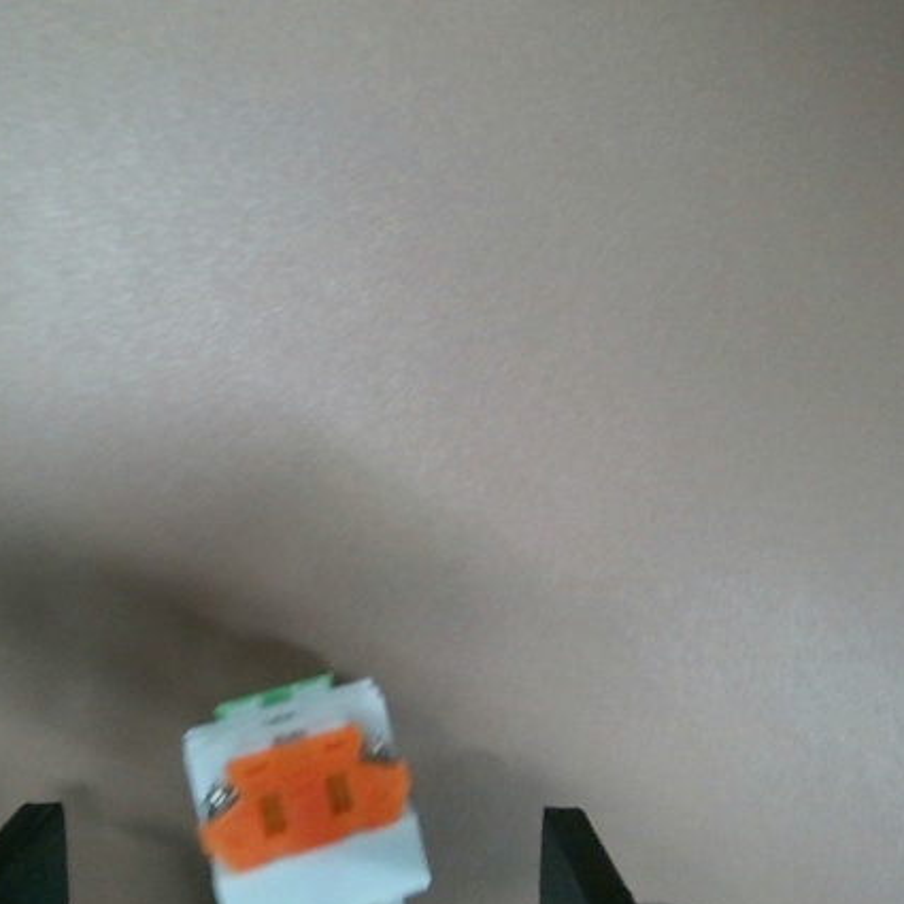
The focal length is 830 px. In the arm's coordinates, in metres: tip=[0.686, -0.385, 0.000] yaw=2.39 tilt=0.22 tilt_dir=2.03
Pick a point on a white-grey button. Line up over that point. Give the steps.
White-grey button: at (309, 839)
Spot straight below the gripper: (305, 827)
Error right in the image ≈ -0.003 m
Error up in the image ≈ 0.009 m
Image right, in the arm's axes = (cos(yaw), sin(yaw)) = (cos(2.39), sin(2.39)) = (-0.731, 0.683)
Image up, in the arm's axes = (-sin(yaw), cos(yaw)) = (-0.683, -0.731)
Move = error right × image right + error up × image up = -0.003 × (-0.731, 0.683) + 0.009 × (-0.683, -0.731) = (-0.004, -0.009) m
New position = tip + move = (0.686, -0.385) + (-0.004, -0.009) = (0.682, -0.394) m
Length of the move = √((-0.004)² + (-0.009)²) = 0.010 m
Lined up before moving (within 0.02 m)? 0.010 < 0.02, so yes
